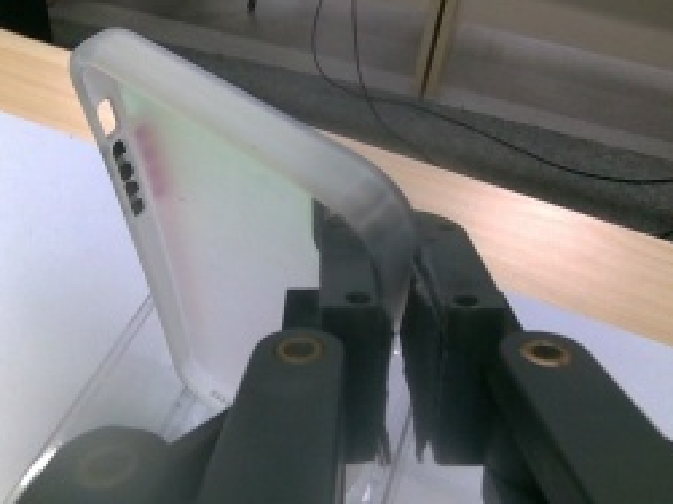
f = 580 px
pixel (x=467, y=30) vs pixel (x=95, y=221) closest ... Pixel (x=95, y=221).
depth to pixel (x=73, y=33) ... 1.60 metres.
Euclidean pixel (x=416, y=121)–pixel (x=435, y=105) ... 0.10 metres.
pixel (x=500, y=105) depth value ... 1.56 metres.
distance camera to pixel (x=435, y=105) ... 1.55 metres.
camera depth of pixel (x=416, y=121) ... 1.50 metres.
